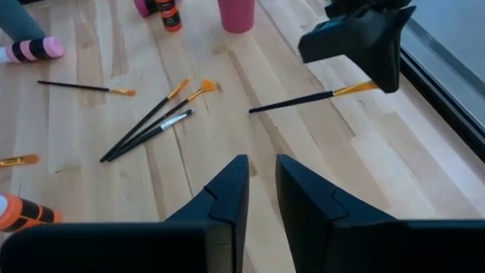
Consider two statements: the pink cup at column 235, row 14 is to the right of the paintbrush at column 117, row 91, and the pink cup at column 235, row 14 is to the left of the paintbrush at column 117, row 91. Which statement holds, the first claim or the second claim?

the first claim

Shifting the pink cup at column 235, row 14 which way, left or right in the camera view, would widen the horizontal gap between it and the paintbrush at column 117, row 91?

right

